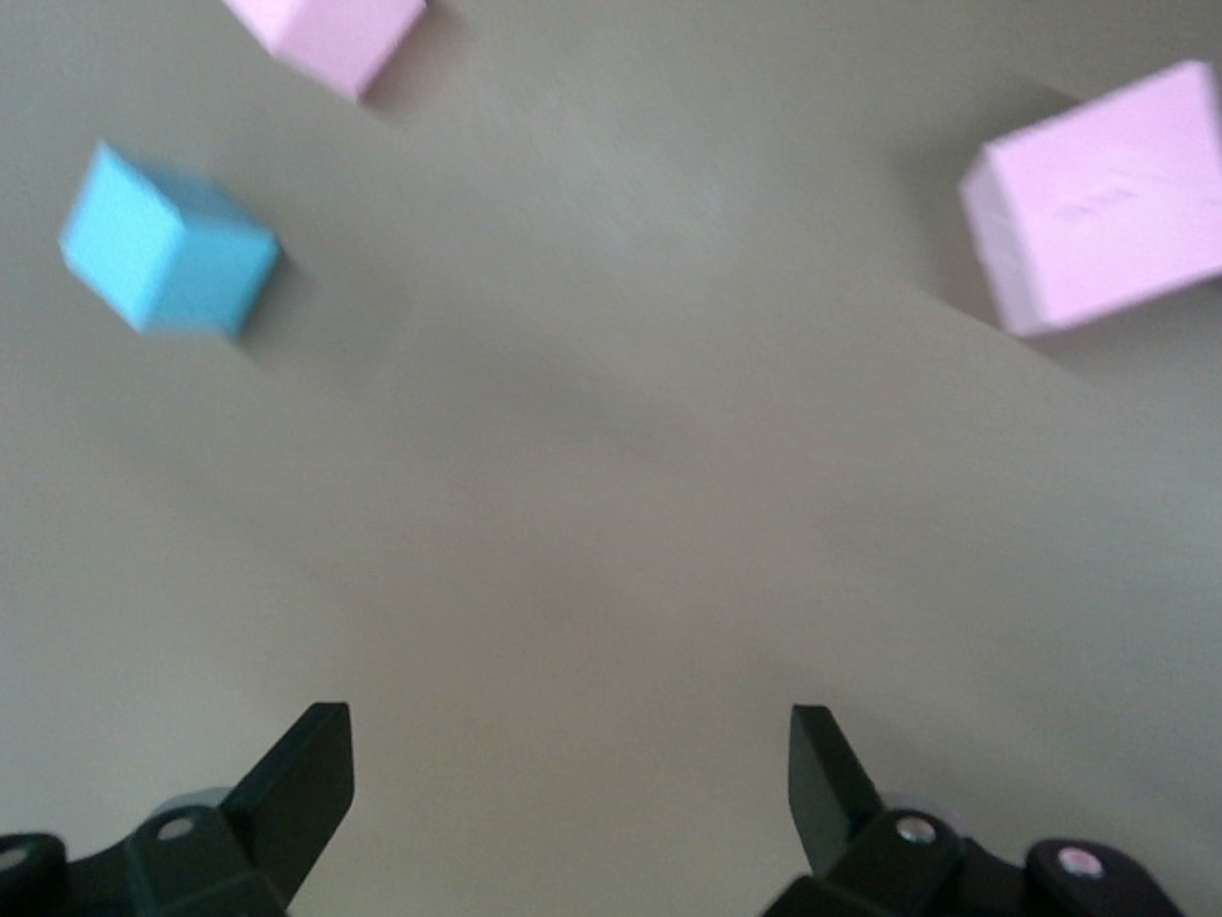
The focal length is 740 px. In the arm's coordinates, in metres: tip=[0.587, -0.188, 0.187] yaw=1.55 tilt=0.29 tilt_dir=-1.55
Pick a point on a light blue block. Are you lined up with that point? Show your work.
Light blue block: at (155, 239)
Where the gripper would land: (713, 557)
Gap right in the image ≈ -0.250 m
Gap up in the image ≈ 0.154 m
Image right, in the arm's axes = (cos(yaw), sin(yaw)) = (cos(1.55), sin(1.55)) = (0.021, 1.000)
Image up, in the arm's axes = (-sin(yaw), cos(yaw)) = (-1.000, 0.021)
Move = gap right * image right + gap up * image up = -0.250 * (0.021, 1.000) + 0.154 * (-1.000, 0.021) = (-0.159, -0.247) m
New position = tip + move = (0.587, -0.188) + (-0.159, -0.247) = (0.428, -0.435) m
Length of the move = sqrt((-0.159)^2 + (-0.247)^2) = 0.294 m
Lined up (within 0.02 m)? 0.294 >= 0.02, so no
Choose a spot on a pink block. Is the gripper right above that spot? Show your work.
Pink block: at (1093, 205)
Where the gripper would land: (713, 557)
Gap right in the image ≈ 0.134 m
Gap up in the image ≈ 0.135 m
Image right, in the arm's axes = (cos(yaw), sin(yaw)) = (cos(1.55), sin(1.55)) = (0.021, 1.000)
Image up, in the arm's axes = (-sin(yaw), cos(yaw)) = (-1.000, 0.021)
Move = gap right * image right + gap up * image up = 0.134 * (0.021, 1.000) + 0.135 * (-1.000, 0.021) = (-0.132, 0.137) m
New position = tip + move = (0.587, -0.188) + (-0.132, 0.137) = (0.455, -0.051) m
Length of the move = sqrt((-0.132)^2 + 0.137^2) = 0.190 m
Lined up (within 0.02 m)? 0.190 >= 0.02, so no
